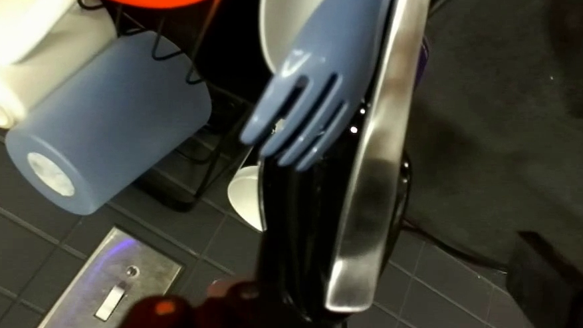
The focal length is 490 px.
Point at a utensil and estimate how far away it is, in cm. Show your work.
Pixel: (314, 92)
Endpoints: (295, 37), (369, 80)
Apparent size = sqrt((369 - 295)**2 + (80 - 37)**2) = 86 px
True size ~ 2.4 cm
Depth = focal length * true size / apparent size = 490 * 2.4 / 86 = 13.7 cm
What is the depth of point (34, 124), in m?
0.303
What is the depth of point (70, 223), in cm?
38.4
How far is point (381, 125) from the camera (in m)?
0.143
